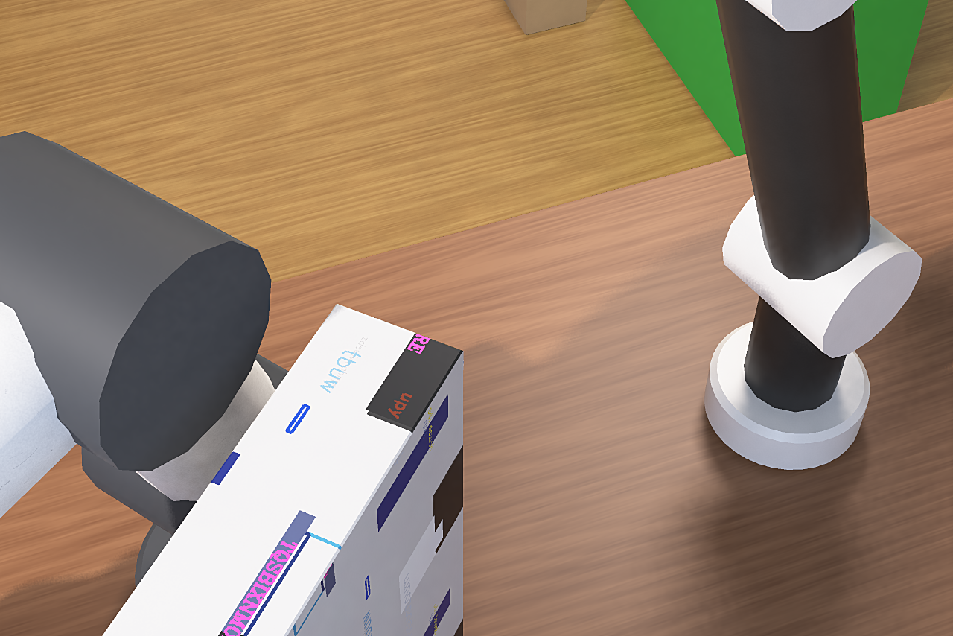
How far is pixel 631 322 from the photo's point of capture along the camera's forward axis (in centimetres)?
98.9

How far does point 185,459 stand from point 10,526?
27.6cm

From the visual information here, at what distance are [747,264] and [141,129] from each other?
1.362m

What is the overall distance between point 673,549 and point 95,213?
1.454ft

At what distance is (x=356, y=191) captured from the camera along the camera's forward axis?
6.450ft

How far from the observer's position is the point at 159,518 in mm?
728

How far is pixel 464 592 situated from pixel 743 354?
22.5cm

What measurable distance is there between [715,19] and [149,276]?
1.522 metres

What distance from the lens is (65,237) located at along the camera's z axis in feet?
1.804

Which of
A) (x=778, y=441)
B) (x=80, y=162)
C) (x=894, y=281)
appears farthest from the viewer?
(x=778, y=441)

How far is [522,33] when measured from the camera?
7.128 feet

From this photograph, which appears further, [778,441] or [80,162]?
[778,441]

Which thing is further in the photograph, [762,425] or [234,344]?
[762,425]

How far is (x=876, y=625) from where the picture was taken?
0.848 m

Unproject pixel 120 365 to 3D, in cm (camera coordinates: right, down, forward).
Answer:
(-12.5, 1.7, 53.7)

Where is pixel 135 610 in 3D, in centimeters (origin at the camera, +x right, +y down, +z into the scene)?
(-11.5, 9.8, 51.2)

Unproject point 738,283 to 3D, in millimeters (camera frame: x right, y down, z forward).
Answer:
(174, -23, 1012)

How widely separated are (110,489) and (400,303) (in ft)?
0.984

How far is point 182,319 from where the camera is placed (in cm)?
55.9

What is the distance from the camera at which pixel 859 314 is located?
81.7cm

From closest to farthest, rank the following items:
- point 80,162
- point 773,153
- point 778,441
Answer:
point 80,162 < point 773,153 < point 778,441

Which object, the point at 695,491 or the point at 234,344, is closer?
the point at 234,344

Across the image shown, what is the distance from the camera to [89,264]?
1.781 ft
